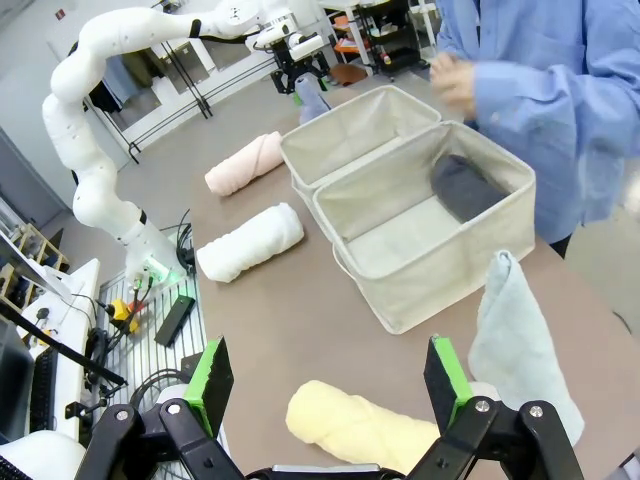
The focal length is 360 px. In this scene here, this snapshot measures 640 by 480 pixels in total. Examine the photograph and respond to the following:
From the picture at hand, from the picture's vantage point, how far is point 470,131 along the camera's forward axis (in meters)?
0.53

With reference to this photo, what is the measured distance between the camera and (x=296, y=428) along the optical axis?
41.6 cm

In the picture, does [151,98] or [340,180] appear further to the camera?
[151,98]

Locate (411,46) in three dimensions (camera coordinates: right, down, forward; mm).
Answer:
(810, -1803, 2828)

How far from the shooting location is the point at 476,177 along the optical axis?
21.36 inches

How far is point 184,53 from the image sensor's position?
12.299 feet

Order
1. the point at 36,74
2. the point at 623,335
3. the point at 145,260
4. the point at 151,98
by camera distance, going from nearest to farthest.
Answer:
the point at 623,335, the point at 145,260, the point at 36,74, the point at 151,98

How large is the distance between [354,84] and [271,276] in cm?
284.1

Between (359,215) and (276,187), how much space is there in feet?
1.01

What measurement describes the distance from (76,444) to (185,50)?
4.51 metres

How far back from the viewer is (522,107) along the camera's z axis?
15.44 inches

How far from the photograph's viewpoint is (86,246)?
3052 millimetres

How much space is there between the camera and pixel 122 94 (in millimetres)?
3522

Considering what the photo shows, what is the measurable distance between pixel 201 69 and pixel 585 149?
4.52m

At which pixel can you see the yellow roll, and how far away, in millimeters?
[350, 425], 384 millimeters

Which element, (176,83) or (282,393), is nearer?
(282,393)

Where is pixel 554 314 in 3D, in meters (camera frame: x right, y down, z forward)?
(0.334, 0.095, 0.438)

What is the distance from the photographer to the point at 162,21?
653 millimetres
